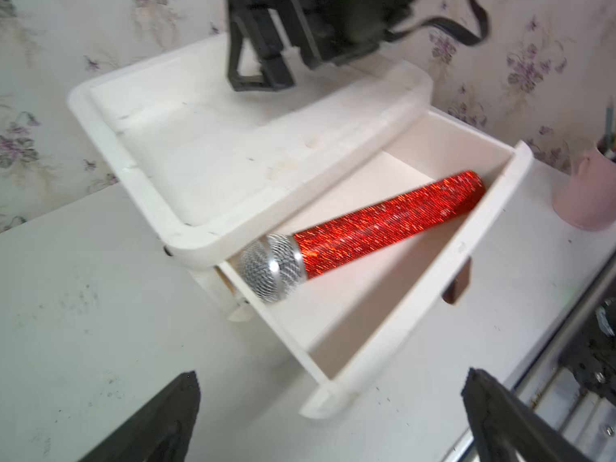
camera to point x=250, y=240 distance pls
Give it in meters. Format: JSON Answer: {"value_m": 0.187}
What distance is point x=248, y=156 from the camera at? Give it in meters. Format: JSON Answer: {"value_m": 0.227}
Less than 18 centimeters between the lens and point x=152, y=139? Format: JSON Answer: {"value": false}
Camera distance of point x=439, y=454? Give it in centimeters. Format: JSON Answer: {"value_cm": 28.4}
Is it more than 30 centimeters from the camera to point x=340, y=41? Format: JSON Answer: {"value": false}
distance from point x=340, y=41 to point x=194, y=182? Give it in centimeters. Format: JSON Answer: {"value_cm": 14.0}
